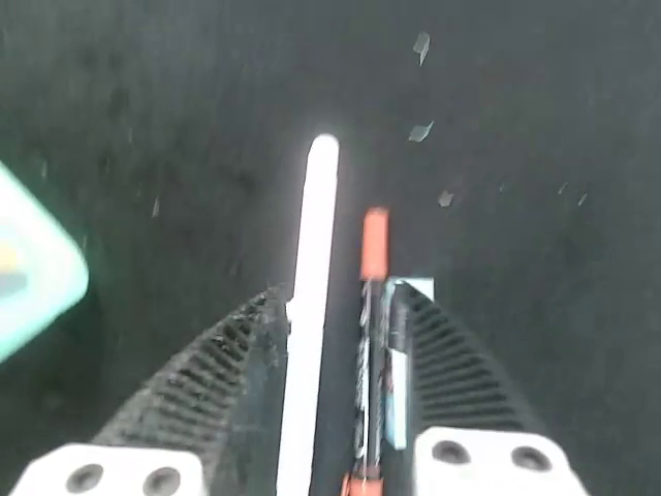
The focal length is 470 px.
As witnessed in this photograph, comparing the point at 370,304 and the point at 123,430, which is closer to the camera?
the point at 123,430

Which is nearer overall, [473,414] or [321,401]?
[473,414]

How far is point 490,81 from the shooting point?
0.212 m

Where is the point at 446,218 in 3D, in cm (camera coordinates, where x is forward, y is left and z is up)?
(20.3, -5.3, 1.0)

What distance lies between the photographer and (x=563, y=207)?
0.696 feet

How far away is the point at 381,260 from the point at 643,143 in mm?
142

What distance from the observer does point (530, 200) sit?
0.210m

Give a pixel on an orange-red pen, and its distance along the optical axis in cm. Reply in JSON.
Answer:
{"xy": [372, 279], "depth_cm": 18.7}

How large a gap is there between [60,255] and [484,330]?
0.171 m

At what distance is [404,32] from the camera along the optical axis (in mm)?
207

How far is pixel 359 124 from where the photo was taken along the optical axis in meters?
0.200

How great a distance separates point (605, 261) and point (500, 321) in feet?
0.191

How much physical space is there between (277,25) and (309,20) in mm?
14

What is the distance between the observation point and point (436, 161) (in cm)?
20.5

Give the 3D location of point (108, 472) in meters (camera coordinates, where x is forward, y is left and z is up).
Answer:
(0.072, 0.033, -0.036)

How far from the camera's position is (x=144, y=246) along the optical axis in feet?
0.594

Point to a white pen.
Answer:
(310, 300)

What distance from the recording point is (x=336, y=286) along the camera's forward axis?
191 mm
